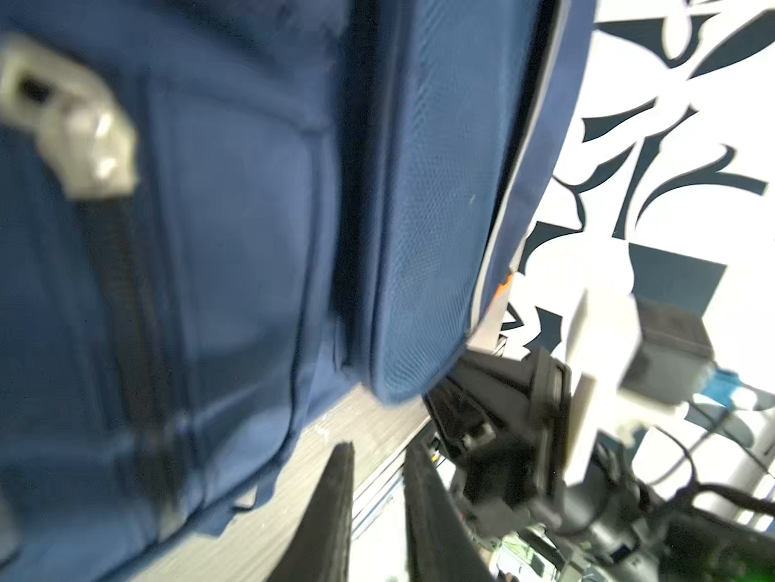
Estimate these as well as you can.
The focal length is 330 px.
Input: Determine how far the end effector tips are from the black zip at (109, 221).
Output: 84 mm.
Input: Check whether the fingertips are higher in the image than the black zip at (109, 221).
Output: No.
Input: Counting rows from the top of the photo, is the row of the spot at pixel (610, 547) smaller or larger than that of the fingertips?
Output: Larger.
